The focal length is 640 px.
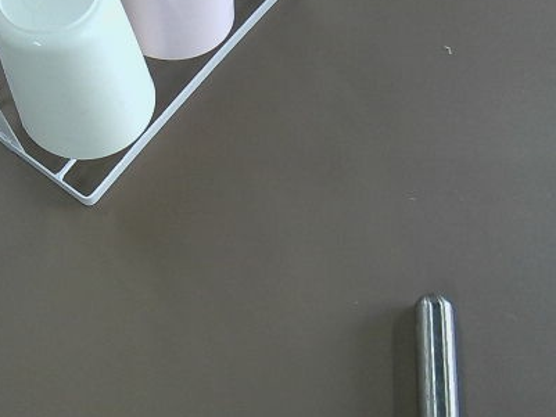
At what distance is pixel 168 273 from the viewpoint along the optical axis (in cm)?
41.5

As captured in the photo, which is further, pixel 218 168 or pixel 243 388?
pixel 218 168

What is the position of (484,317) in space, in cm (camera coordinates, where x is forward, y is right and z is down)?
(43.7, 13.8, 7.4)

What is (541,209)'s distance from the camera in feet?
1.539

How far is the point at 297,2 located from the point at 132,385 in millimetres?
302

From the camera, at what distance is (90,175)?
0.427 metres

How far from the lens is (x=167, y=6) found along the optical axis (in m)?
0.339

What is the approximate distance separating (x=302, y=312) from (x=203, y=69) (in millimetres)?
184

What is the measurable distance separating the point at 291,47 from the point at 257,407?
0.844 feet

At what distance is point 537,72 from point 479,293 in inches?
7.10

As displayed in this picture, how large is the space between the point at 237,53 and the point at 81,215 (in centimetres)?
16.3

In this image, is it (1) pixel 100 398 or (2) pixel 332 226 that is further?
(2) pixel 332 226

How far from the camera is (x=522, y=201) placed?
1.538 ft

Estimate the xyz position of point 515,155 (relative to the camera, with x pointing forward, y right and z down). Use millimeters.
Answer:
(480, 170, -37)

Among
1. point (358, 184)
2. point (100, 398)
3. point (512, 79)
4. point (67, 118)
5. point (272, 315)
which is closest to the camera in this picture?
point (67, 118)

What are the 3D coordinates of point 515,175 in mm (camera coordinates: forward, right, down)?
(475, 169, -23)

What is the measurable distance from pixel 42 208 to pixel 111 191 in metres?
0.046

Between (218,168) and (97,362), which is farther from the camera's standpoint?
(218,168)

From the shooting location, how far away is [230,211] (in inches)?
17.12

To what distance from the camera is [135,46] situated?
32.7cm

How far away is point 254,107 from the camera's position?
18.19 inches

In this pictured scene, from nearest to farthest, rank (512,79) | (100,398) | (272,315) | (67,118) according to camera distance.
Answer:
(67,118)
(100,398)
(272,315)
(512,79)

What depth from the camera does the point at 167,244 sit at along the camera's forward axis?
1.382 feet
